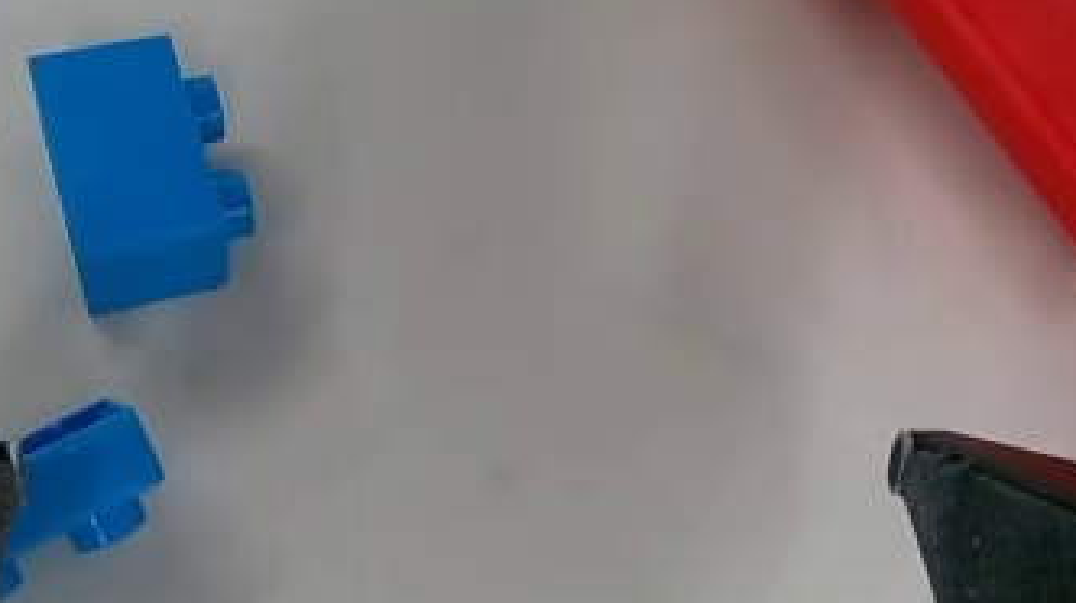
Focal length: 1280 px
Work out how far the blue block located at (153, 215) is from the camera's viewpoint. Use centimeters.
15.6 cm.
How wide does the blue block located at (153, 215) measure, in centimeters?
1.8 cm.
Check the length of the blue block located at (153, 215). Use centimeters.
3.3 cm.
